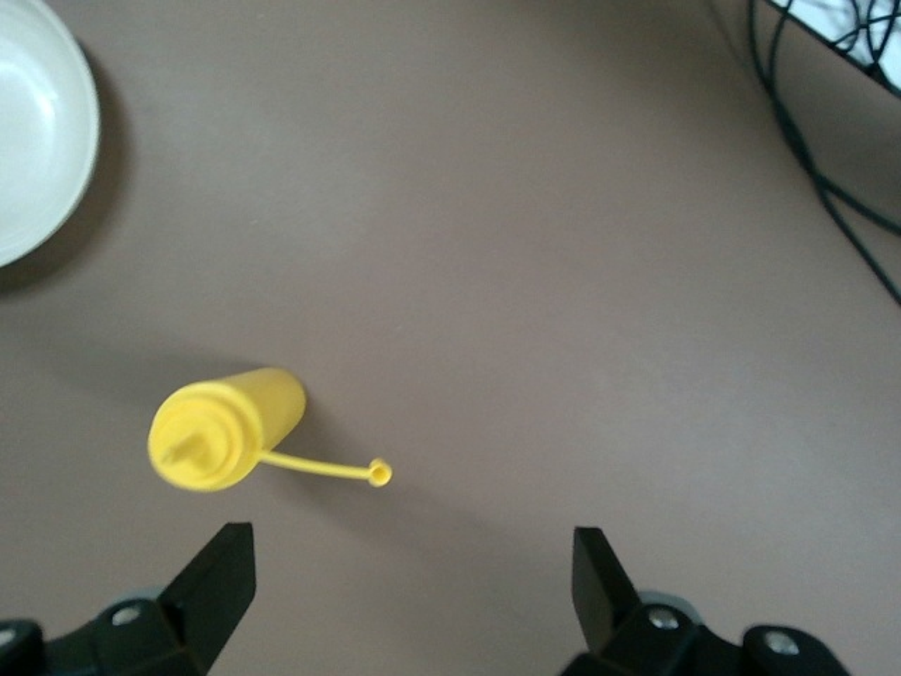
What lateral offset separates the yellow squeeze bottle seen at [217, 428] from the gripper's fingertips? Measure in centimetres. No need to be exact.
9 cm left
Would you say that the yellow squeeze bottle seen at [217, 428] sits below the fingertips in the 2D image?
no
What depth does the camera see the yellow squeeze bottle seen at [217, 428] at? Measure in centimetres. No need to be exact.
about 23 cm
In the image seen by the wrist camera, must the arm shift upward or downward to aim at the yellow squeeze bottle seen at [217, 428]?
up
